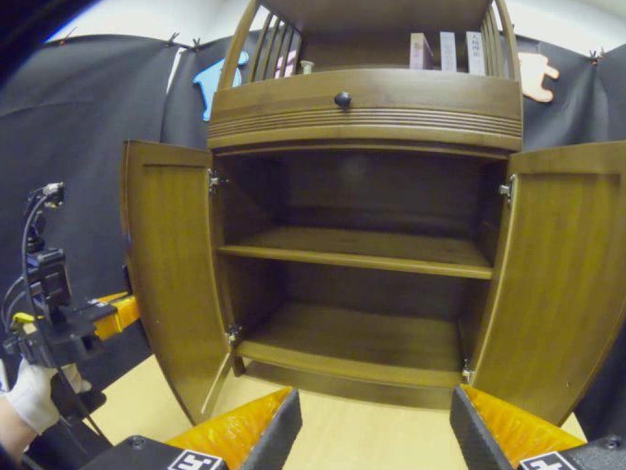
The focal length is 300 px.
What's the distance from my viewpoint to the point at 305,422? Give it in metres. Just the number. 0.509
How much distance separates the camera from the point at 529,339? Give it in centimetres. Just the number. 28.3
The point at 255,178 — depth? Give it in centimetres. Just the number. 71.9
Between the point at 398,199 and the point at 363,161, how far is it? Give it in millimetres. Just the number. 153
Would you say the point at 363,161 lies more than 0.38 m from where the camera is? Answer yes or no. yes
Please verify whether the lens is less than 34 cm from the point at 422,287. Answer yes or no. no
